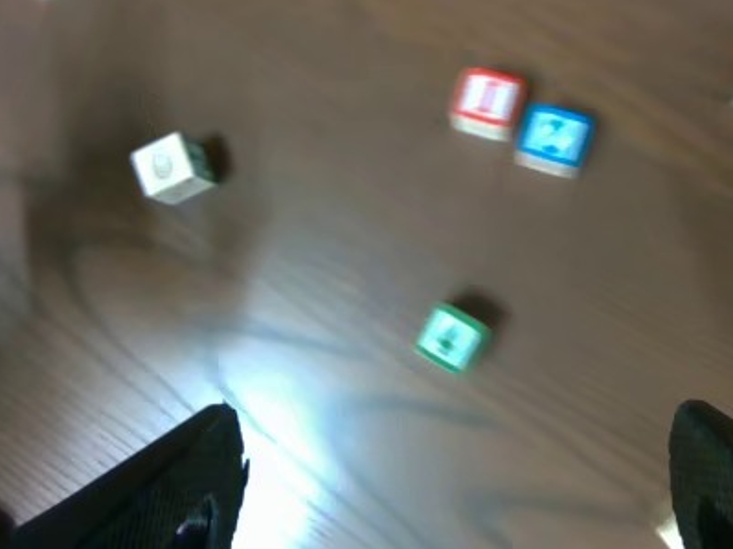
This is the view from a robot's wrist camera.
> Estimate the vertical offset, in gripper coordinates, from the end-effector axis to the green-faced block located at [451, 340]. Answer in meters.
down 0.115 m
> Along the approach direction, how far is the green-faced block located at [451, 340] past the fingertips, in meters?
0.194 m
